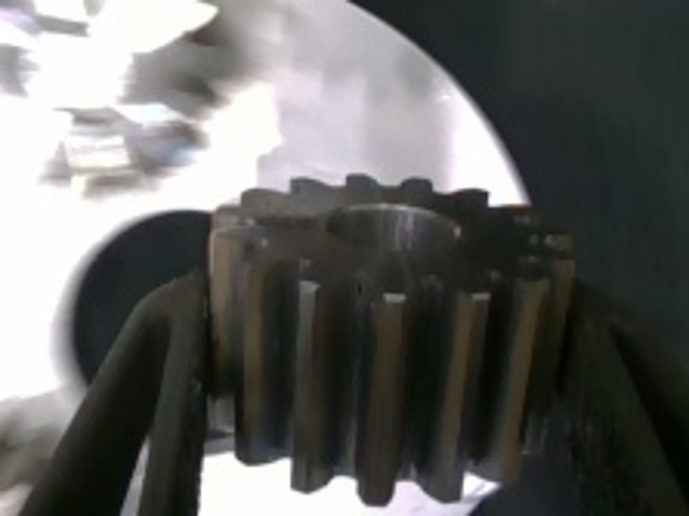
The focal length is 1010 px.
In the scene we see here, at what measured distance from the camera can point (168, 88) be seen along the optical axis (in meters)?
0.151

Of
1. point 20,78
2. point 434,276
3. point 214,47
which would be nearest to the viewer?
point 434,276

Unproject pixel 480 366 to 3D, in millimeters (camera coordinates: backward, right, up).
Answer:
(-109, 15, -12)

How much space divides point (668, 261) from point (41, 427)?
0.421ft

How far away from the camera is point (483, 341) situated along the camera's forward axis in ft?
0.355

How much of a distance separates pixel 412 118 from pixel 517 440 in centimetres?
8.2

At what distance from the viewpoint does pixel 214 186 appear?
7.21 inches

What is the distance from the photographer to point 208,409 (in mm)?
117

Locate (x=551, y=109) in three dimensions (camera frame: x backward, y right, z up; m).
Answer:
(-0.193, 0.039, 0.027)

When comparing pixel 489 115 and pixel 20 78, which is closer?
pixel 20 78

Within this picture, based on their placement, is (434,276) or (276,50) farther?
(276,50)

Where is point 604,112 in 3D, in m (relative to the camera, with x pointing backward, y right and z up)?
(-0.194, 0.049, 0.027)

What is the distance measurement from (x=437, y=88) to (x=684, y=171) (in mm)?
54

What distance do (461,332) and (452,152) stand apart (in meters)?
0.083

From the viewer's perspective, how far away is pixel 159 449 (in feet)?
0.296

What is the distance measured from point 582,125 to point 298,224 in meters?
0.097

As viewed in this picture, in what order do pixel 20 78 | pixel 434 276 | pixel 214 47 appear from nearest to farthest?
pixel 434 276, pixel 20 78, pixel 214 47

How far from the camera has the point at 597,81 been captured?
19.3 cm

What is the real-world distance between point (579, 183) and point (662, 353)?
9.6 cm

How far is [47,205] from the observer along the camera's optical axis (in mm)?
184

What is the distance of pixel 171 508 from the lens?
0.085 metres

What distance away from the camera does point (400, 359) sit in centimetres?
10.6

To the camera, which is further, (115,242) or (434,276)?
(115,242)
